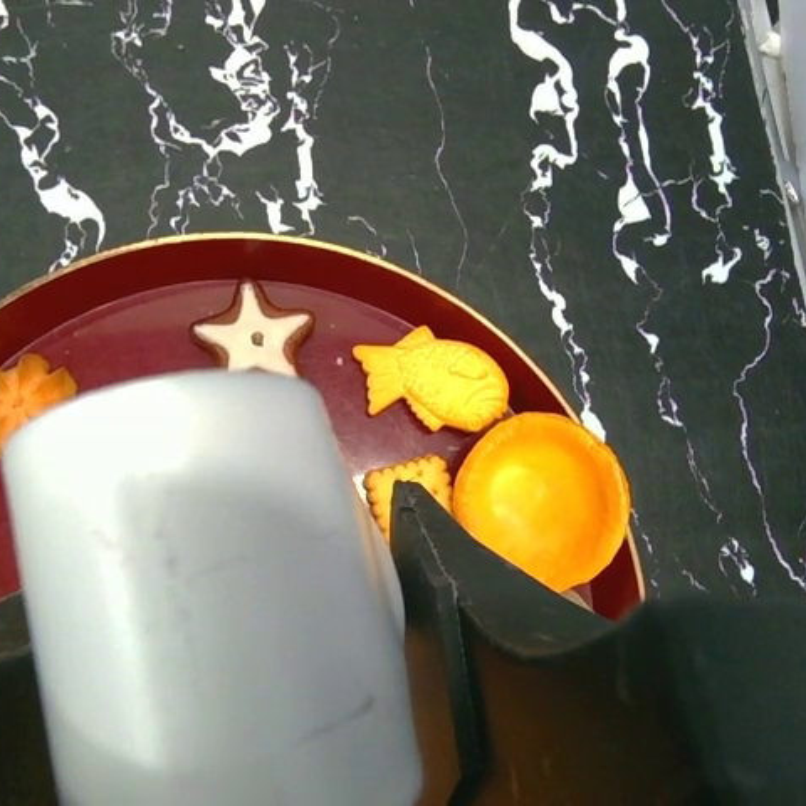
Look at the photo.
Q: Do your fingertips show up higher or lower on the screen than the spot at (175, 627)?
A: The fingertips are higher in the picture.
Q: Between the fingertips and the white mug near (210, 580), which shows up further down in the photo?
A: In the photo, the white mug near (210, 580) appears further down.
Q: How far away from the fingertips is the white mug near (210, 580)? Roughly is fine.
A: Straight-line range from the fingertips to the white mug near (210, 580): 7 cm.
